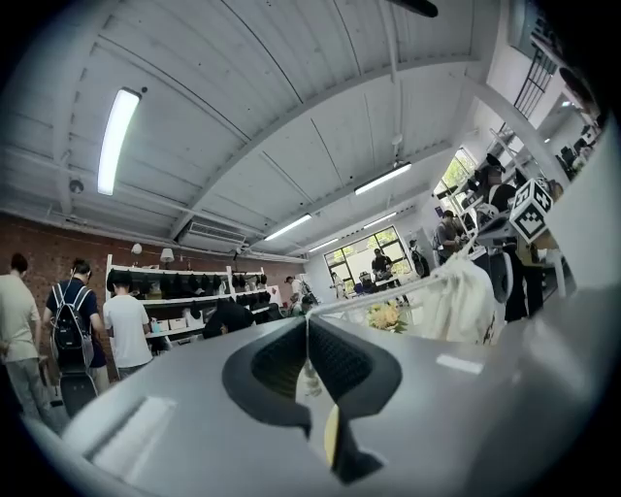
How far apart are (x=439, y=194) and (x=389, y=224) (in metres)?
2.748

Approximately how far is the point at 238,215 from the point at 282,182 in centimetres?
119.2

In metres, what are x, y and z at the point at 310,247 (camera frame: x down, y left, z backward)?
(0.056, -0.137, -4.929)

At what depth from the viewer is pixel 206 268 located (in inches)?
110.33

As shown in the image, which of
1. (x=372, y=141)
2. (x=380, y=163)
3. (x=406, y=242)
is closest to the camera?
(x=372, y=141)

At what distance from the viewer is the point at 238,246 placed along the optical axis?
3221 millimetres

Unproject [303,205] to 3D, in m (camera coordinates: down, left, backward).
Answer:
(-0.894, 0.061, -3.183)

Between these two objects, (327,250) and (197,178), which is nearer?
(197,178)

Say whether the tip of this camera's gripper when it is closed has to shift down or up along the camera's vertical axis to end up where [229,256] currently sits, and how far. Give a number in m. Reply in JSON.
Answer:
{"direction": "down", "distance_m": 0.240}

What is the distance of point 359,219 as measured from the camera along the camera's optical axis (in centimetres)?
446.2

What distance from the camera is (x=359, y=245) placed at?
15.534 ft

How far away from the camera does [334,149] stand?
1.932 meters

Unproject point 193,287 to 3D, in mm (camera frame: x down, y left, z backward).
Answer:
(676, 1782, -1940)

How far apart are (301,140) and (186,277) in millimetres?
2603

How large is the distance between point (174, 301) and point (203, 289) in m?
0.574

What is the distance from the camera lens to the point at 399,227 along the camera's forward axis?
15.014 ft

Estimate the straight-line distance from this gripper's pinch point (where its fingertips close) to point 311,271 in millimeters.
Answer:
5123

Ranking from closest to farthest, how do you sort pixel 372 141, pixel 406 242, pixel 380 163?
pixel 372 141 → pixel 380 163 → pixel 406 242

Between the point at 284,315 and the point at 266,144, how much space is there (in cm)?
314.9

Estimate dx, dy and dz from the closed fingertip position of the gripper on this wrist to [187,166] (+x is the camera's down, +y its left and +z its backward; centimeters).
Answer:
(-104.9, 149.5, -129.8)

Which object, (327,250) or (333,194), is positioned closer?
(333,194)

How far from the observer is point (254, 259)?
426.2 centimetres

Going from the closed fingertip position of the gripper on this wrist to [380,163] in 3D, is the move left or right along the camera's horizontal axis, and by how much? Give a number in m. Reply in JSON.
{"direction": "right", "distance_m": 1.456}

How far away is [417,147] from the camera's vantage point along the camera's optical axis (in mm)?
2150

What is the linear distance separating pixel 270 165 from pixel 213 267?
2.517 meters

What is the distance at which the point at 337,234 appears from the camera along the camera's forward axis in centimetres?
474.7

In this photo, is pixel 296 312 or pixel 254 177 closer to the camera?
pixel 254 177
